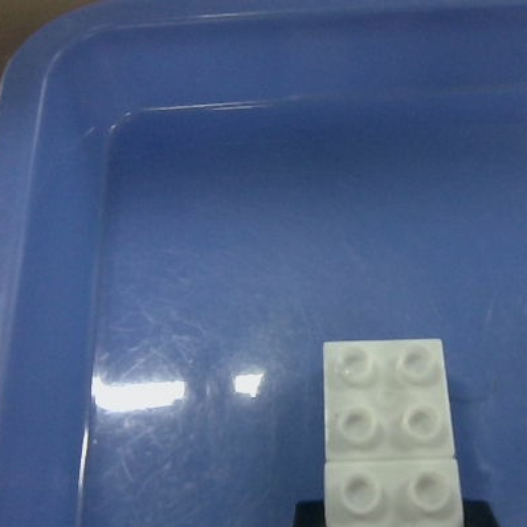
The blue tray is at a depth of 8.4in.
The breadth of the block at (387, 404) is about 1.2in.
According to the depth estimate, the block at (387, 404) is 6.2in from the camera.
